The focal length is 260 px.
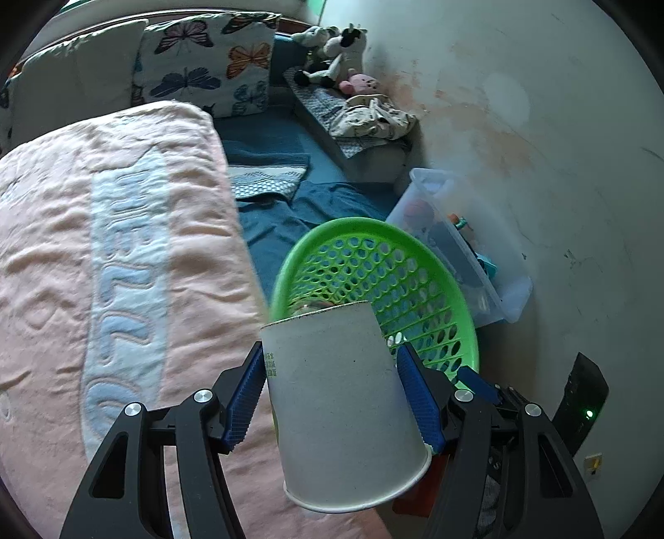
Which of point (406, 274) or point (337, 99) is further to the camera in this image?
point (337, 99)

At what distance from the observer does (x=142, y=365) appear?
142 mm

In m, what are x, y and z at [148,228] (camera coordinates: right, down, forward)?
(-0.171, -0.051, 0.191)

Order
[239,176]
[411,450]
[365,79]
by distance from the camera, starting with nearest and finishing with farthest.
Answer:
[411,450], [239,176], [365,79]

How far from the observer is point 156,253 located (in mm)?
183

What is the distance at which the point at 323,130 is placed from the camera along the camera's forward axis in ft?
2.86

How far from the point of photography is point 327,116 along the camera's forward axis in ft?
2.71

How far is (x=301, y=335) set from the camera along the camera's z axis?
0.10 metres

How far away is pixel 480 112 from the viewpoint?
1.943ft

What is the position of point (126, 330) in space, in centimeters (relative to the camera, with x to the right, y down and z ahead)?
(-15.6, 3.6, 14.7)

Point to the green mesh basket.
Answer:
(415, 274)

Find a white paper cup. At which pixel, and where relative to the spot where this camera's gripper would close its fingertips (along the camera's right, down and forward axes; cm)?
(340, 411), offset (0.4, 1.5, -4.1)

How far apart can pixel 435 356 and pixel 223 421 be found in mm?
329

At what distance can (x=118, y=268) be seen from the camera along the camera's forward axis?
162 millimetres

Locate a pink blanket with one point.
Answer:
(104,257)

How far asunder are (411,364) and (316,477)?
6.2 centimetres

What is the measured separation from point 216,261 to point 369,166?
0.77m

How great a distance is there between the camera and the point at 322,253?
0.29 m

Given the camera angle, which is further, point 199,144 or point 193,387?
point 199,144

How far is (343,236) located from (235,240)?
0.389 ft
